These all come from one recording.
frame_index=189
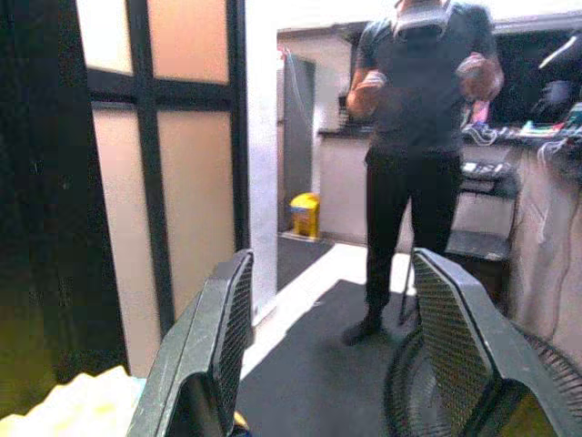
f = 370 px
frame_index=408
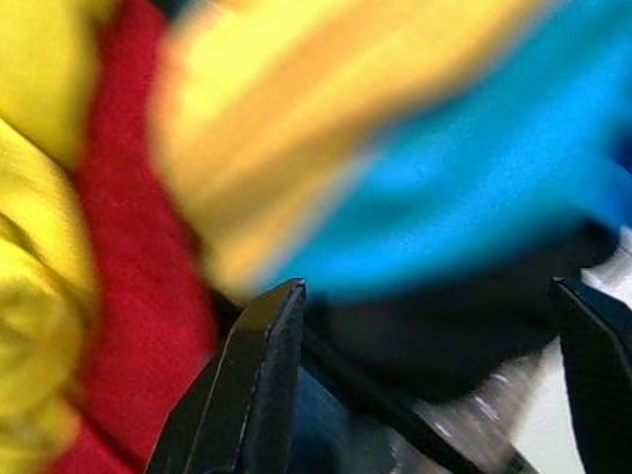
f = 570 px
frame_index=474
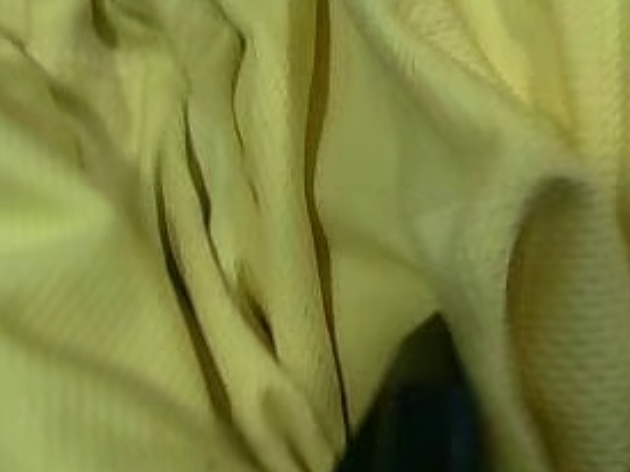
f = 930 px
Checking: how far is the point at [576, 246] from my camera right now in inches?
3.0

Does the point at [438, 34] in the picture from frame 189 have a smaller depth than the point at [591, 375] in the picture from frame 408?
no

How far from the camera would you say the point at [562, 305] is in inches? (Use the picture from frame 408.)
4.0

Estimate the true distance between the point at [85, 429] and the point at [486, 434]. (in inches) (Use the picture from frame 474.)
1.7

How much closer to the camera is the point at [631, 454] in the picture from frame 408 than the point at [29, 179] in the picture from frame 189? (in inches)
15.8

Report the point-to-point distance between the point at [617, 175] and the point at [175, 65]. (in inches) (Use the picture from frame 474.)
2.7

